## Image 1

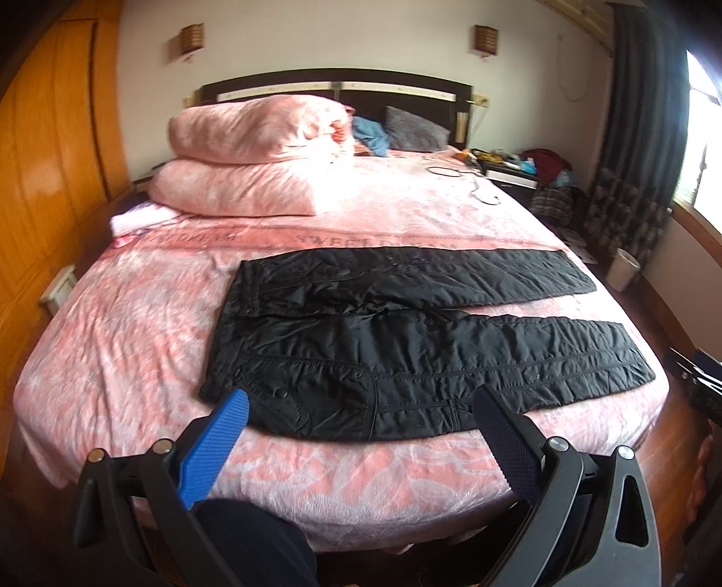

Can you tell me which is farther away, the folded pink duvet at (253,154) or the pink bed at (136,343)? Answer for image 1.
the folded pink duvet
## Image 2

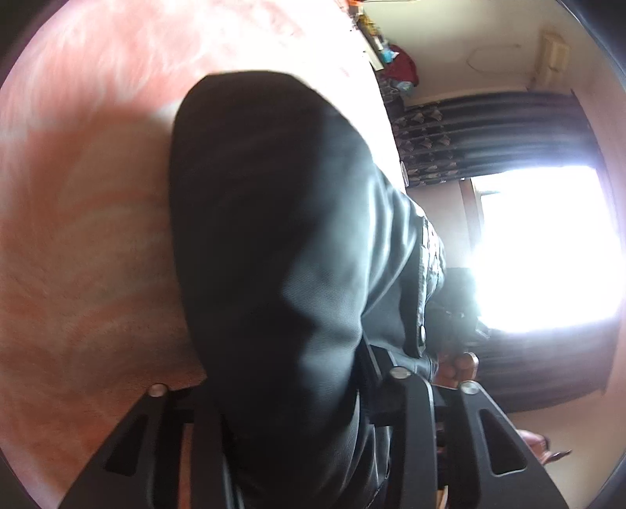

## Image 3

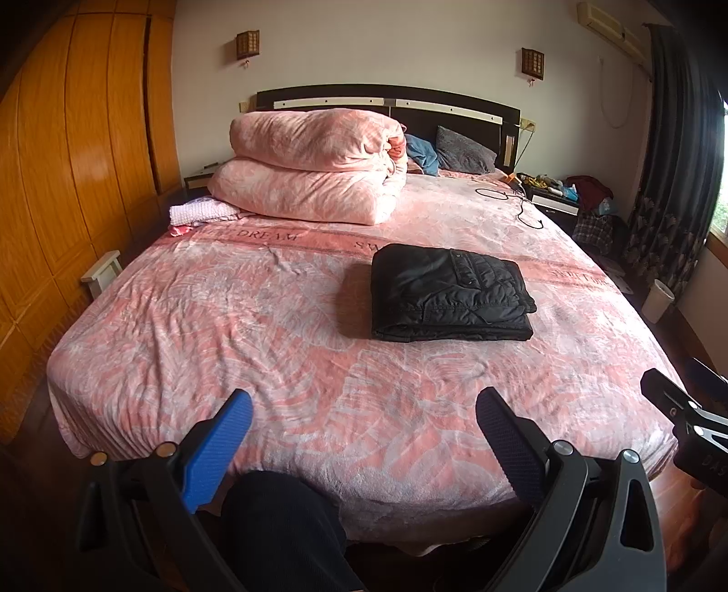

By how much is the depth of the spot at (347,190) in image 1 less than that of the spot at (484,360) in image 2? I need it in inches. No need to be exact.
32 in
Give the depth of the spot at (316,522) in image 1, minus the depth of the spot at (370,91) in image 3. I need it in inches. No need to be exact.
-50 in
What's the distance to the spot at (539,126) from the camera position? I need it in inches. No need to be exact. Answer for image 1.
64 in
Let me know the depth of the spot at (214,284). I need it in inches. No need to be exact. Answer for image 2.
3 in
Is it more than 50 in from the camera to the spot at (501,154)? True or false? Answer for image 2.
true
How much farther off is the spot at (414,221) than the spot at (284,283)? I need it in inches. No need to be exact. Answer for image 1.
11 in
